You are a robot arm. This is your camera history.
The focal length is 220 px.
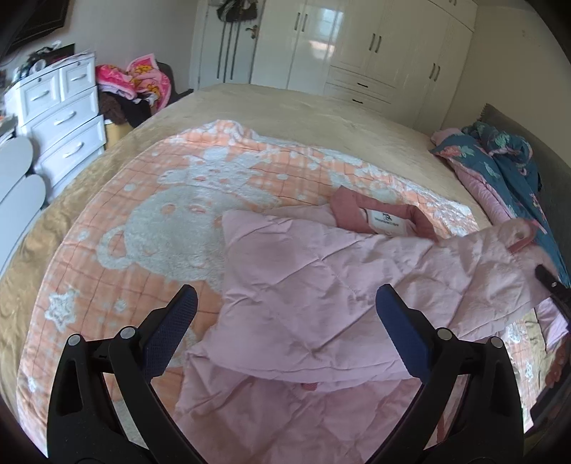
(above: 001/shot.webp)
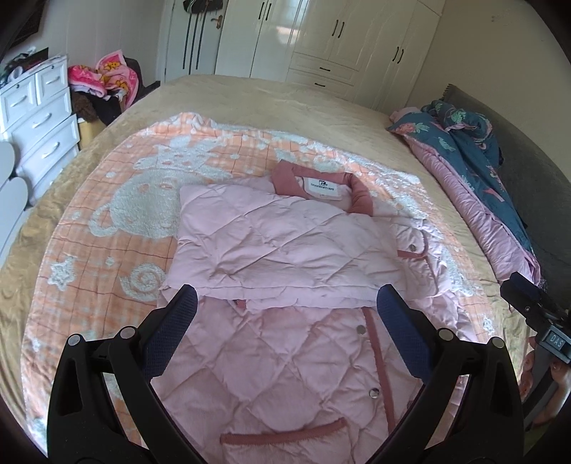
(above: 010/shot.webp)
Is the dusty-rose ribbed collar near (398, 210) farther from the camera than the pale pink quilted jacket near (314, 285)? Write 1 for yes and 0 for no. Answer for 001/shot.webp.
1
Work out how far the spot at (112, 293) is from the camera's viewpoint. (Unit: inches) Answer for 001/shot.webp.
8.2
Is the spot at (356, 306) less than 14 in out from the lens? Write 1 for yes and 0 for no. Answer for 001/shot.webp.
1
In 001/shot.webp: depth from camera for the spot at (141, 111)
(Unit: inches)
42.9
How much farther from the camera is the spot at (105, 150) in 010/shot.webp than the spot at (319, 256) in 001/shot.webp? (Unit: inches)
7.4
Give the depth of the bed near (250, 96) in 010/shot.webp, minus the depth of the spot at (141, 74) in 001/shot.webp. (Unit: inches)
-9.8
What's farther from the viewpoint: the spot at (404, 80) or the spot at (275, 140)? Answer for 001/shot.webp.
spot at (404, 80)
